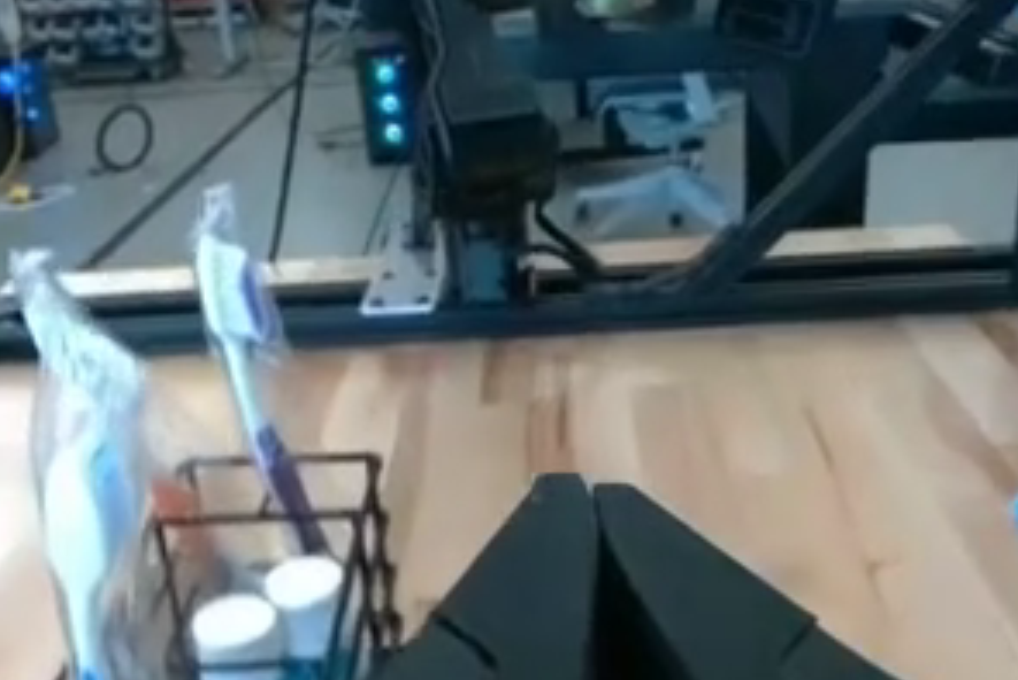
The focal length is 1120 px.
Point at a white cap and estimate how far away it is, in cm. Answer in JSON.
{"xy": [305, 581], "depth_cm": 32.0}
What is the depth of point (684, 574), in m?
0.08
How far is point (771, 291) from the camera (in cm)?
73.7
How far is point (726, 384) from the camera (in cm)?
66.1
